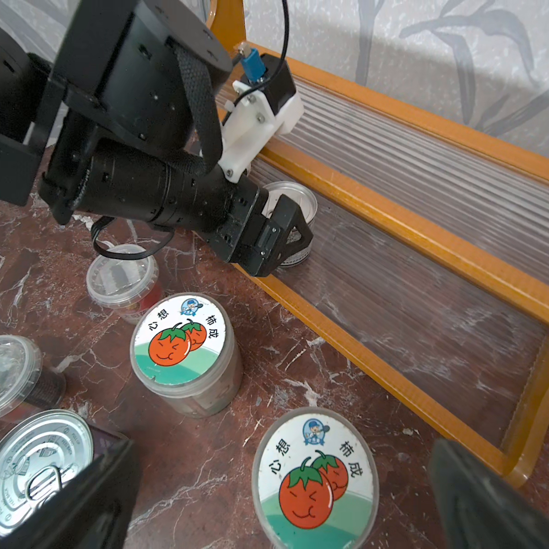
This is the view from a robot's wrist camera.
gripper approach distance the lid at (x=313, y=473):
6.6 cm
lateral and vertical gripper move to the lid at (x=313, y=473):
Right by 1.9 cm / down by 11.2 cm
forward reach from fingertips to the short labelled tin at (x=51, y=447):
8.2 cm
